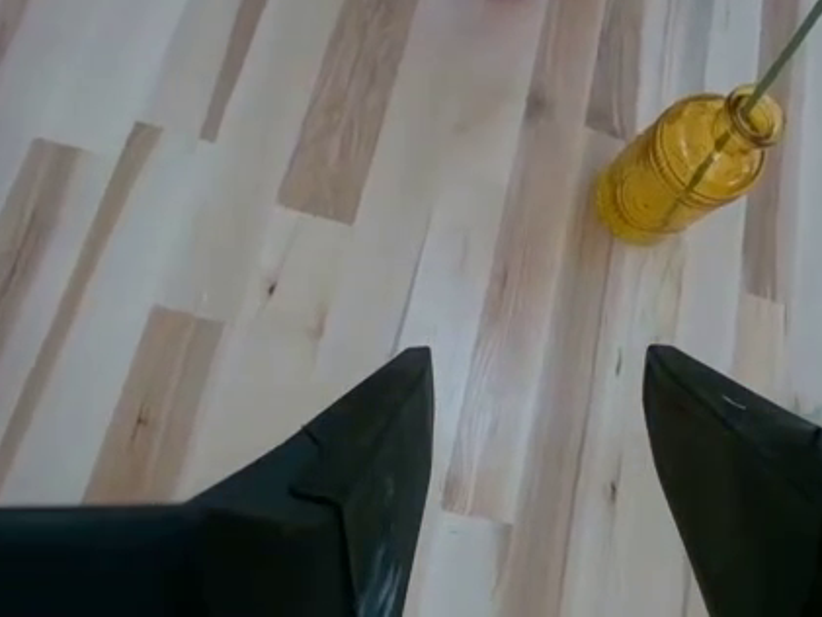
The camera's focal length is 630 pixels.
Grasp planning: width of the yellow vase, in centimetres?

Approx. 5.9 centimeters

